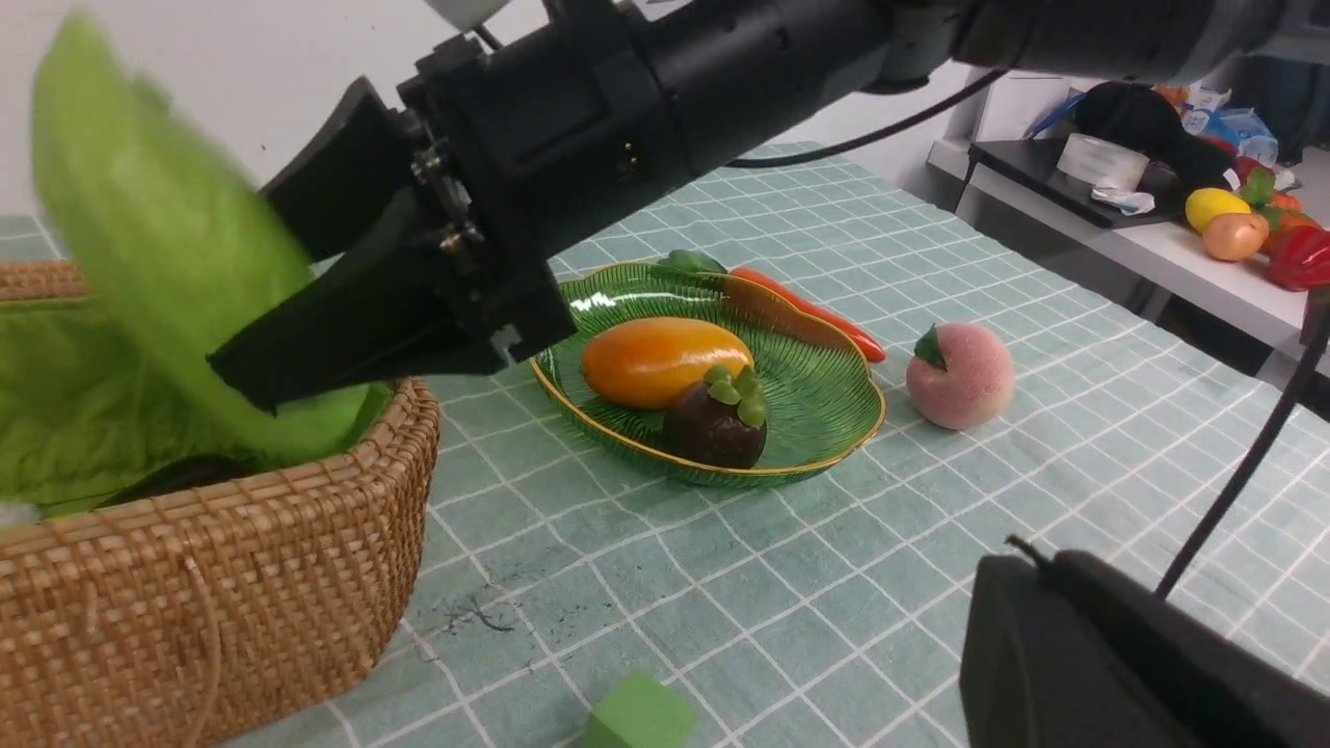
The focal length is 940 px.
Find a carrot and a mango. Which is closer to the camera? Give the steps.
Carrot: pixel (875, 354), depth ≈ 72.6 cm
Mango: pixel (653, 354), depth ≈ 58.8 cm
Comparison: 58.8 < 72.6
Closer: mango
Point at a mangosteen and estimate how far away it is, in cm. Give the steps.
Pixel: (718, 411)
Endpoints: (664, 417), (765, 417)
Size in the image = 765 − 664 = 101 px
Actual size ≈ 6.1 cm
Distance = focal length × actual size / size in the image = 940 × 6.1 / 101 = 56.8 cm
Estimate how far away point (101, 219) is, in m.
0.27
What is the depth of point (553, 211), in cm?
27.4
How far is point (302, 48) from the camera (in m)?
0.73
